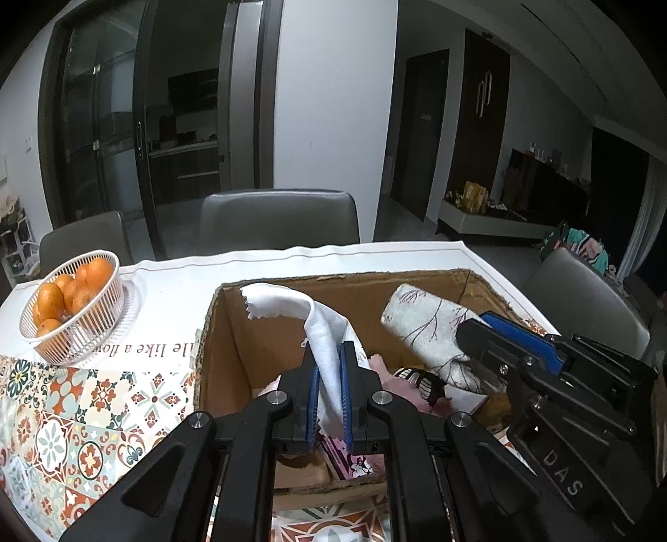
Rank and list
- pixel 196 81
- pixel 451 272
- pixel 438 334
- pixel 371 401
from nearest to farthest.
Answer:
1. pixel 371 401
2. pixel 438 334
3. pixel 451 272
4. pixel 196 81

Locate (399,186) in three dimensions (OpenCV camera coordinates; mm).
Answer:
(922, -1312, 3193)

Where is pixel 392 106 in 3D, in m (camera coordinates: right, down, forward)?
(0.828, -2.353, 2.745)

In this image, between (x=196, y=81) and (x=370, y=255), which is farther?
(x=196, y=81)

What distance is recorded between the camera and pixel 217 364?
14.5 centimetres

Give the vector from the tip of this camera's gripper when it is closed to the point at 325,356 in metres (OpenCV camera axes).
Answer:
(-0.002, -0.006, -0.030)

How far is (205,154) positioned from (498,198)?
11.136ft

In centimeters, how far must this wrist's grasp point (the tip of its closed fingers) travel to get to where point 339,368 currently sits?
2.9

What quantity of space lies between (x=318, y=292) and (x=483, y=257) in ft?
7.854

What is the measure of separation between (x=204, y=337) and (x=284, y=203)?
1.481 ft

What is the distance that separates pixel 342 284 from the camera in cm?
20.0

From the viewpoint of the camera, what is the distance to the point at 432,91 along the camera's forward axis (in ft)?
6.757

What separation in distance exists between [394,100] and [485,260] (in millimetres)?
2374

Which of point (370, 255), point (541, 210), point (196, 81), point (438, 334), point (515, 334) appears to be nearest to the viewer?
point (515, 334)

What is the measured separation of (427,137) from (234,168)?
87.17 inches

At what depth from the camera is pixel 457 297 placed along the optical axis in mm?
235

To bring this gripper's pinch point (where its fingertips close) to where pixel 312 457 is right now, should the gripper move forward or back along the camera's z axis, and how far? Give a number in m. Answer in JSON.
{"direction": "forward", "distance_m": 0.072}

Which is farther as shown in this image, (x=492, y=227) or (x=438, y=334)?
(x=492, y=227)

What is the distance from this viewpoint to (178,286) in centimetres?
40.6

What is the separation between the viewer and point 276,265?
0.479 metres

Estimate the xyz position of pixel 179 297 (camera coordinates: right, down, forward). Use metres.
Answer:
(-0.256, 0.023, 0.382)

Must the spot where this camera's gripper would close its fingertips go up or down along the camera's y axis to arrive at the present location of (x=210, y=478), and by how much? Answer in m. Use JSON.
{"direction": "down", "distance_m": 0.020}

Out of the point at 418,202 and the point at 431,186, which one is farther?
the point at 418,202

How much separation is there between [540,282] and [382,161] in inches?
41.16

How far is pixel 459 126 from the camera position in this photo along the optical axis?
6.019 ft

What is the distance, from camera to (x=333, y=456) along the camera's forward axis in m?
0.194

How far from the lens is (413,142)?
8.849ft
